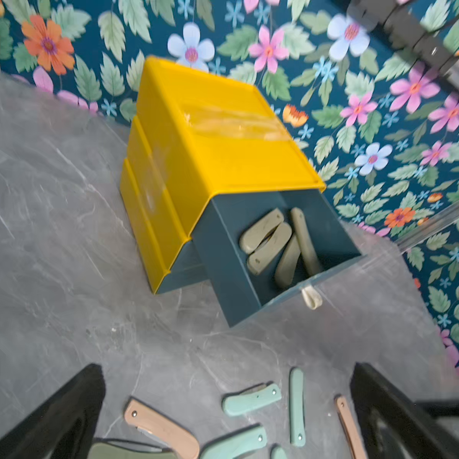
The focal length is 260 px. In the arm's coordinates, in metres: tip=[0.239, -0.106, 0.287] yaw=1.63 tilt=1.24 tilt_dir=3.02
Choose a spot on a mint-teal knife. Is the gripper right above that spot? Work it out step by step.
Mint-teal knife: pixel (261, 396)
Where the gripper would land: (114, 442)
Offset right in the image ≈ 0.189 m
Offset up in the image ≈ 0.055 m
Image right, in the arm's axes = (cos(yaw), sin(yaw)) = (cos(1.63), sin(1.63)) = (-0.059, 0.998)
Image up, in the arm's axes = (-sin(yaw), cos(yaw)) = (-0.998, -0.059)
Move = offset right × image right + offset up × image up = 0.189 × (-0.059, 0.998) + 0.055 × (-0.998, -0.059) = (-0.066, 0.185) m
Target = tip + move = (0.239, -0.106) + (-0.066, 0.185) = (0.173, 0.079) m
Length of the move = √((-0.066)² + 0.185²) = 0.196 m
Lined up (within 0.02 m)? 0.196 ≥ 0.02, so no
